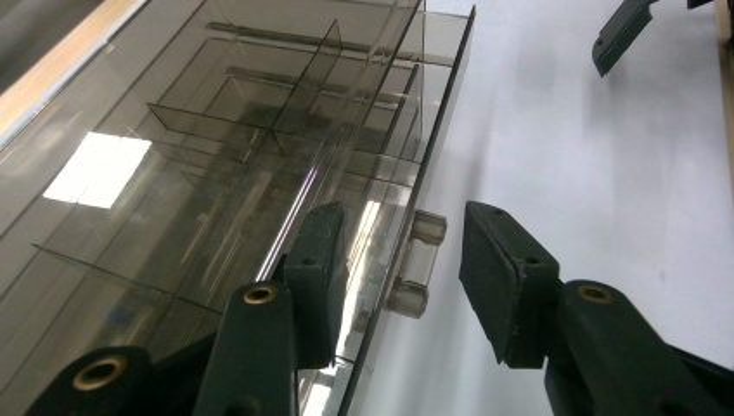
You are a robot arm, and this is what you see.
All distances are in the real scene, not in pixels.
Straight-line distance, the spot at (542, 129) to the spot at (651, 357): 8.8 inches.
The spot at (651, 357) appears at a camera distance of 2.1 inches.
Along the camera's viewing axis, the spot at (585, 245) is 8.3 inches out.
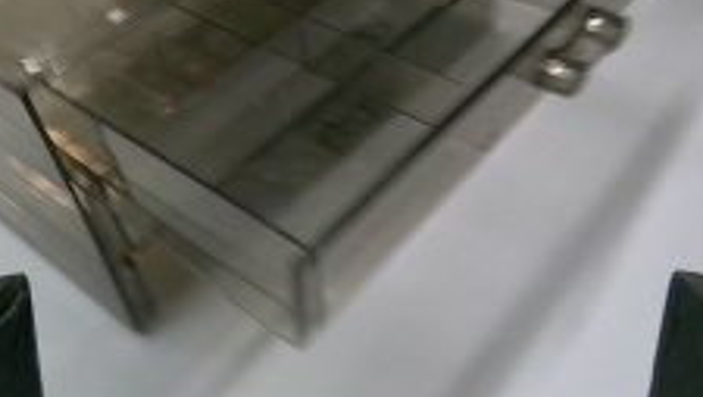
Straight-line distance, the small metal handle @ (573, 48) to the spot at (645, 173): 4.1 inches.
The small metal handle @ (573, 48) appears at a camera distance of 7.7 inches.
Along the camera's viewing axis, the spot at (267, 367) is 8.7 inches out.
